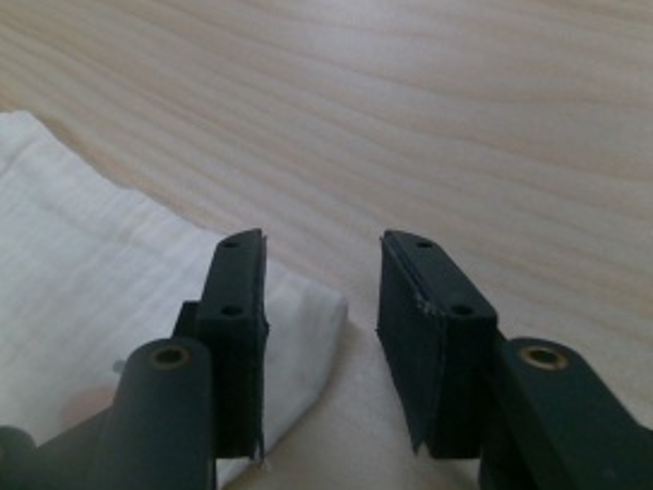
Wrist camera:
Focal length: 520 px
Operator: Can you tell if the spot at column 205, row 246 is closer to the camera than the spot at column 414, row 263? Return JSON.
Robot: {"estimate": false}
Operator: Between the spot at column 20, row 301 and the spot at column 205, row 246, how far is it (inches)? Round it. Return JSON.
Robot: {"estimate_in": 2}
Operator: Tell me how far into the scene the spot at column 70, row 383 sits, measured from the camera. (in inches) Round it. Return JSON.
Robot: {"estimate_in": 5}
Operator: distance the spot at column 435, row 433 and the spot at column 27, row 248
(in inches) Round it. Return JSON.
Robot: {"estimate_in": 5}
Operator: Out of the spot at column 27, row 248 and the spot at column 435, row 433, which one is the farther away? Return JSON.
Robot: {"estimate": "spot at column 27, row 248"}
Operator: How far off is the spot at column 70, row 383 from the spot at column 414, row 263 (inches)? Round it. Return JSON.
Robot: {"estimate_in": 3}
